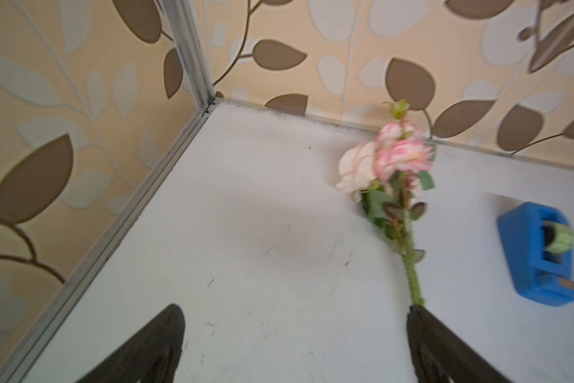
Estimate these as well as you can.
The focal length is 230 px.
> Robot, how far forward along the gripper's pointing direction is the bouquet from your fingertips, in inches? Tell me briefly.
Looks like 9.2 in.
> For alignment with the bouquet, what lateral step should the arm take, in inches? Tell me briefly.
I'd say 5.0 in to the right.
